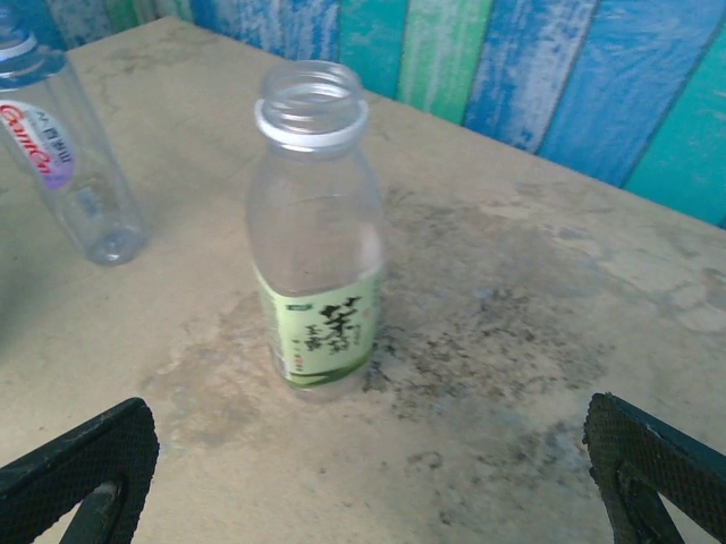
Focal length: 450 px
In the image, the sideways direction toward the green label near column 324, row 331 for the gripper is left.
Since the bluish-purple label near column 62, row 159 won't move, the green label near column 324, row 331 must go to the left in the image to meet it.
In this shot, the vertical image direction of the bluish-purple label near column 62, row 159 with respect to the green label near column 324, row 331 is up.
